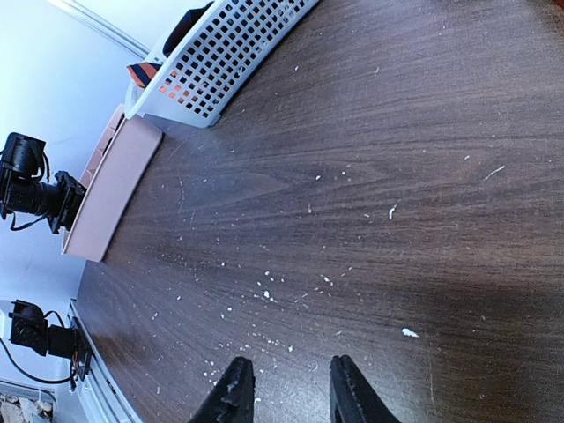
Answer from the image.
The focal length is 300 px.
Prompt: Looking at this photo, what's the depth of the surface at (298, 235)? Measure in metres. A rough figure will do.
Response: Close to 0.21 m.

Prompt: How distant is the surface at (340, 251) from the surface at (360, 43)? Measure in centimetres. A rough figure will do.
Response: It's about 19 cm.

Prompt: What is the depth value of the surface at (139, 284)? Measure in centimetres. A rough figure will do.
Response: The surface at (139, 284) sits about 35 cm away.

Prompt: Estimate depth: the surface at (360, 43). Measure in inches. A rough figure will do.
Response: That's 10 in.

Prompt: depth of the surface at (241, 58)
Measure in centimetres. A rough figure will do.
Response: Depth: 32 cm.

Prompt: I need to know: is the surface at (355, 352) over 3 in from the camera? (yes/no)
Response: yes

